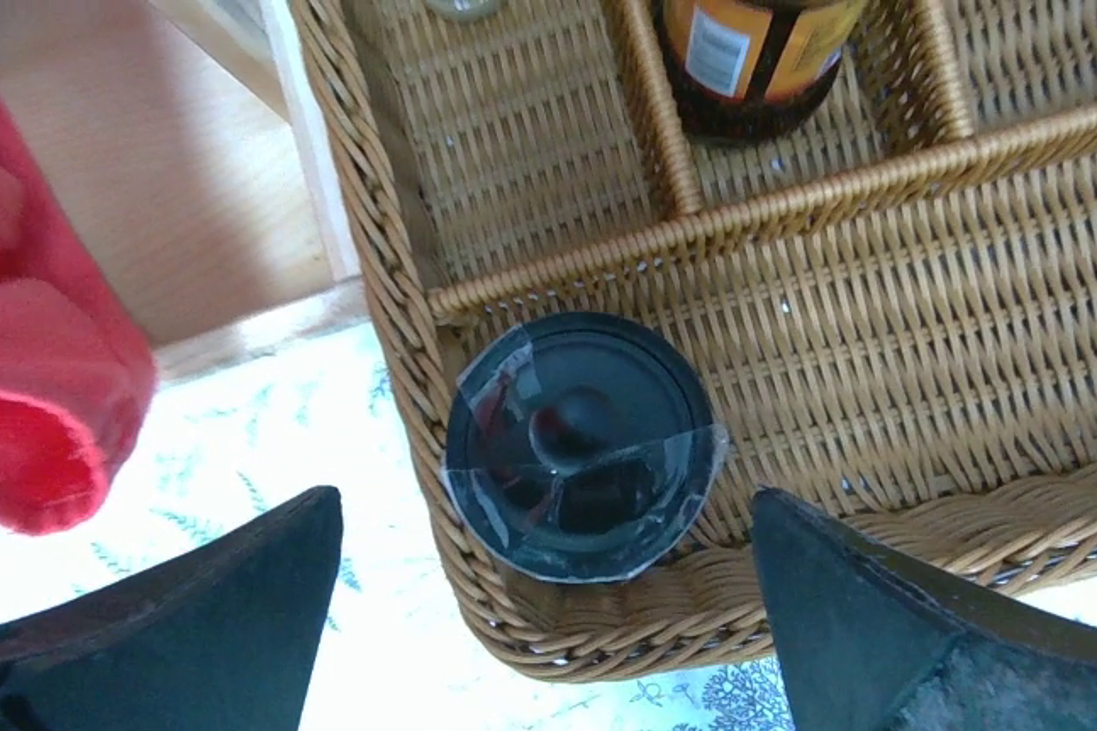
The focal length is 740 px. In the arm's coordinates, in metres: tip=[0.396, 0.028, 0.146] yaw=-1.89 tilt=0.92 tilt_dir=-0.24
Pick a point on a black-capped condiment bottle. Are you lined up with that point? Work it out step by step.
Black-capped condiment bottle: pixel (750, 50)
Where the gripper would land if lowered straight down: (550, 497)
Error right in the picture ≈ 0.050 m
Error up in the picture ≈ 0.120 m
Picture right, in the arm's axes = (cos(yaw), sin(yaw)) = (cos(-1.89), sin(-1.89)) = (-0.314, -0.949)
Picture up, in the arm's axes = (-sin(yaw), cos(yaw)) = (0.949, -0.314)
Move = error right × picture right + error up × picture up = 0.050 × (-0.314, -0.949) + 0.120 × (0.949, -0.314) = (0.098, -0.085) m
New position = tip + move = (0.396, 0.028) + (0.098, -0.085) = (0.494, -0.057) m
Distance to move = √(0.098² + (-0.085)²) = 0.130 m
Lined up (within 0.02 m)? 0.130 ≥ 0.02, so no
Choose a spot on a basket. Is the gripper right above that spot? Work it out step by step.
Basket: pixel (945, 279)
Where the gripper would land if lowered straight down: (550, 497)
Error right in the picture ≈ 0.133 m
Error up in the picture ≈ 0.073 m
Picture right, in the arm's axes = (cos(yaw), sin(yaw)) = (cos(-1.89), sin(-1.89)) = (-0.314, -0.949)
Picture up, in the arm's axes = (-sin(yaw), cos(yaw)) = (0.949, -0.314)
Move = error right × picture right + error up × picture up = 0.133 × (-0.314, -0.949) + 0.073 × (0.949, -0.314) = (0.028, -0.149) m
New position = tip + move = (0.396, 0.028) + (0.028, -0.149) = (0.424, -0.121) m
Distance to move = √(0.028² + (-0.149)²) = 0.152 m
Lined up (within 0.02 m)? 0.152 ≥ 0.02, so no
